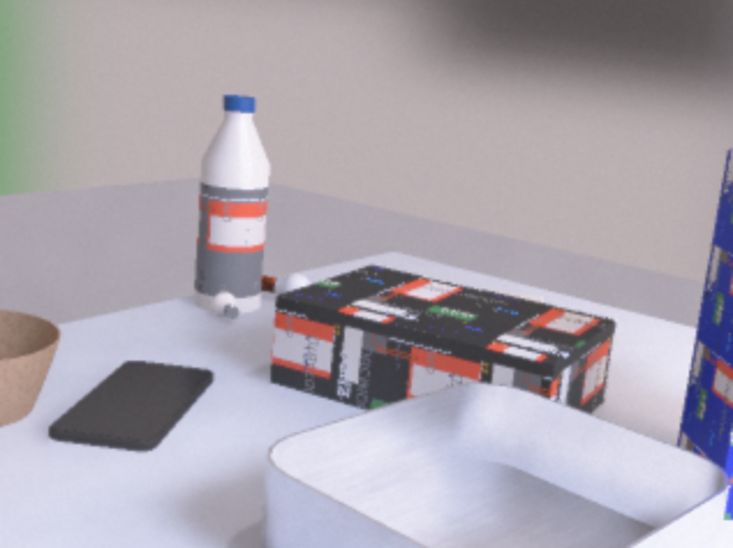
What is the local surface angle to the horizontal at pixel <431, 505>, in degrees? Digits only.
0

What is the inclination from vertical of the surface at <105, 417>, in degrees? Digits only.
90

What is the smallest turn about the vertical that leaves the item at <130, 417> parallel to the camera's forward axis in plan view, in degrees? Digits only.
7

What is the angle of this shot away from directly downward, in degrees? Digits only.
76

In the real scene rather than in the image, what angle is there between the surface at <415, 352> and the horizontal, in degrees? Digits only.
90

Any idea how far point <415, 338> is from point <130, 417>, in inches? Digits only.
8.1

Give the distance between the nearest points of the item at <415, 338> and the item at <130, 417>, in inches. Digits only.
1.7

